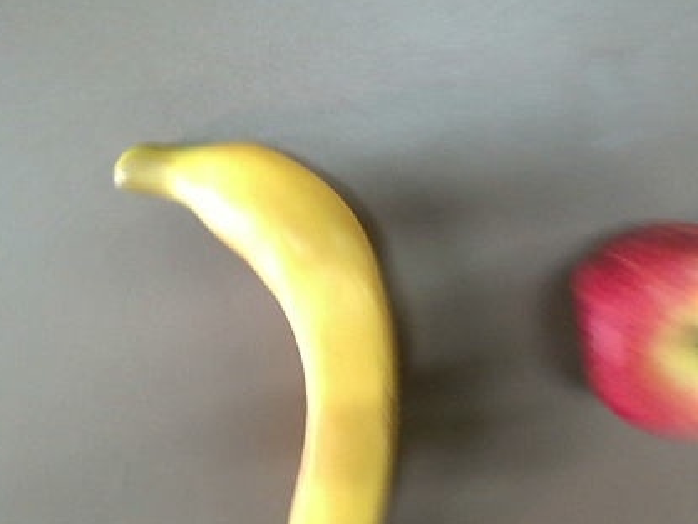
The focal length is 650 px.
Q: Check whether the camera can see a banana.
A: yes
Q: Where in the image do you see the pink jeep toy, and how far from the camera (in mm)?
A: not in frame
